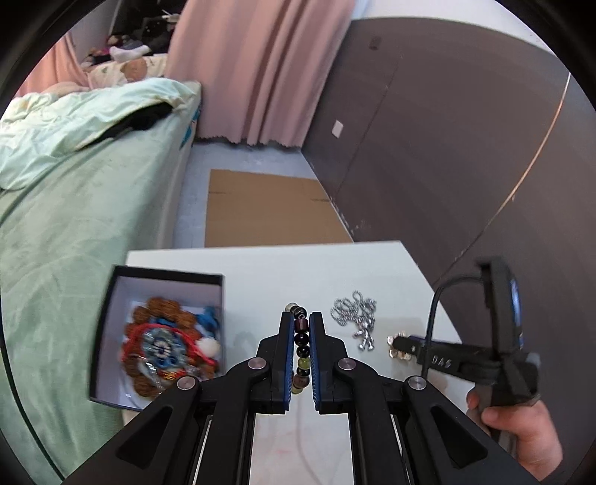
between point (225,112) and point (364,108) which is further from camera Point (225,112)
the depth at point (236,385)? In inches, please. 2.4 inches
Pick the farther one: point (400,303) or point (392,208). Point (392,208)
Distance from camera: which is greater, point (284,159) or point (311,200)? Point (284,159)
